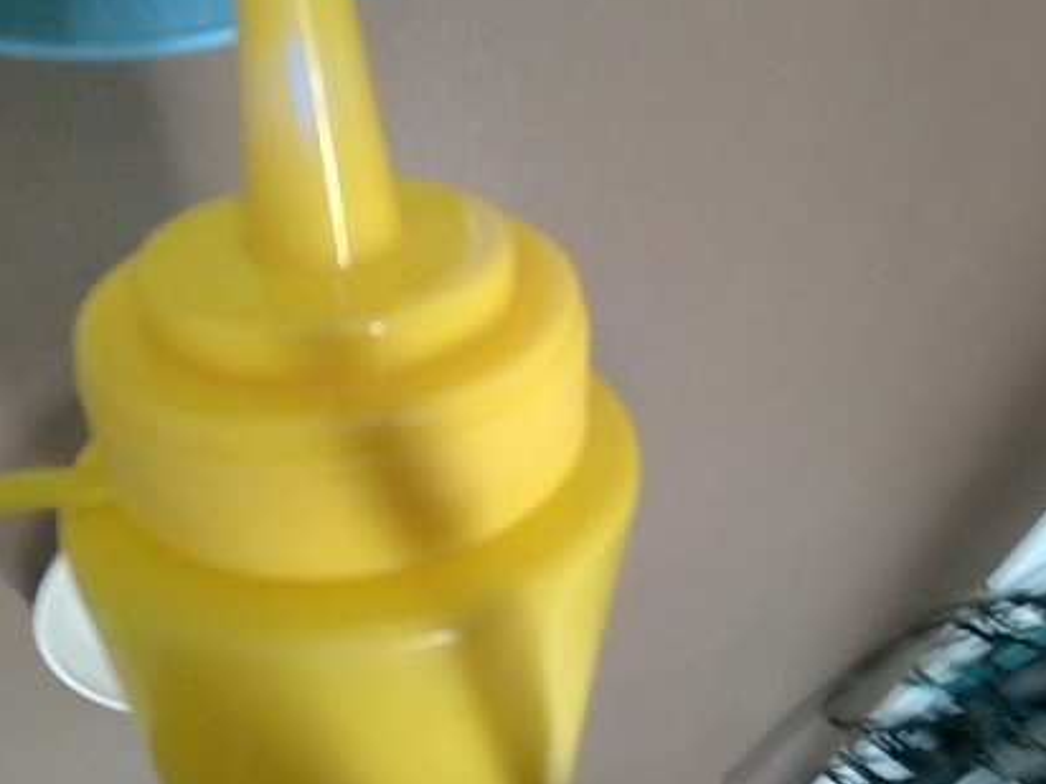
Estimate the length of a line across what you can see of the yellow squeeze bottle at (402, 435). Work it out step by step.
True size ≈ 4.2 cm
Opposite edges: (88, 410), (635, 455)
Size in the image = √((635 − 88)² + (455 − 410)²) = 549 px
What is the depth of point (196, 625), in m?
0.068
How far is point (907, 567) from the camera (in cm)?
74.2
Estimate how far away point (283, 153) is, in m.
0.066
